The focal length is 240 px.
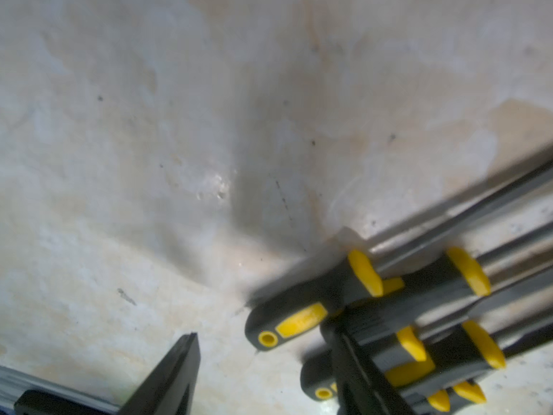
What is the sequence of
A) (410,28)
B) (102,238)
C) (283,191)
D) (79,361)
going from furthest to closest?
(79,361), (102,238), (283,191), (410,28)

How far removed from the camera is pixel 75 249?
11.4cm

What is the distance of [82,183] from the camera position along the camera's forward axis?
0.321 feet

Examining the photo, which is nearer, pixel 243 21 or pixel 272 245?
pixel 243 21

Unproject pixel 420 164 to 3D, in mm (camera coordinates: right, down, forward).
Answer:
(47, -13, 80)

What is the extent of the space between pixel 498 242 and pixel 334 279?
5.9 cm

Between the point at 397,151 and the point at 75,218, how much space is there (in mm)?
133

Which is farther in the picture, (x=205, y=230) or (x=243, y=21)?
(x=205, y=230)

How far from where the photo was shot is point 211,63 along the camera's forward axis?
0.074m

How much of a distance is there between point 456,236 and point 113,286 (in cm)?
15.6

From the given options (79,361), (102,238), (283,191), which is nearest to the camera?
(283,191)

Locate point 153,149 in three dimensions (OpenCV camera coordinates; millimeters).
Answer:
(-45, -20, 88)

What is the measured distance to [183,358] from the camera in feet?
0.256

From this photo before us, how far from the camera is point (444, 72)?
0.068 meters

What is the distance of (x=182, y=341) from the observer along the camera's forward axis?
0.087 metres

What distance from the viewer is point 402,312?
9.2 cm

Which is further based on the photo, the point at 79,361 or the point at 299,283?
the point at 79,361

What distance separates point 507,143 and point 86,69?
0.135 metres

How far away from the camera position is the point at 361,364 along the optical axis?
8.2 centimetres

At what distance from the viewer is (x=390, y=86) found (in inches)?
2.80

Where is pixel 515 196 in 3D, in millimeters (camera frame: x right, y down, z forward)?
(77, -3, 80)

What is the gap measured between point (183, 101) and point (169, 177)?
2.7 centimetres

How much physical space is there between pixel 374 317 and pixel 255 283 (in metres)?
0.051
